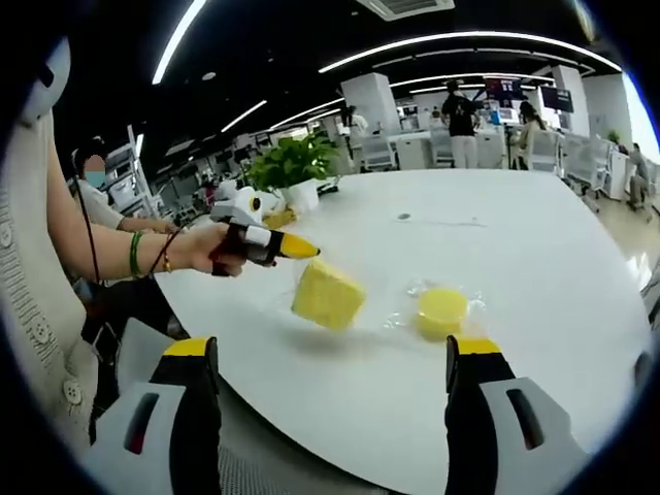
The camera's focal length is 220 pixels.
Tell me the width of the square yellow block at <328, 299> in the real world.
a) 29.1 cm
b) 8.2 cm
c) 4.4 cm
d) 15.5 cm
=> b) 8.2 cm
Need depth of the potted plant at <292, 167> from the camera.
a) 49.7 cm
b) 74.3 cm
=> b) 74.3 cm
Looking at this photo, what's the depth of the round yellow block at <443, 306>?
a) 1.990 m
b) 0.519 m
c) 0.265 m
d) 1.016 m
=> c) 0.265 m
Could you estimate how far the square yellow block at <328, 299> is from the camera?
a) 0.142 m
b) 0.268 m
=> b) 0.268 m
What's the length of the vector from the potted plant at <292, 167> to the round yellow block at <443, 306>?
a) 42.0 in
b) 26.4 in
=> b) 26.4 in
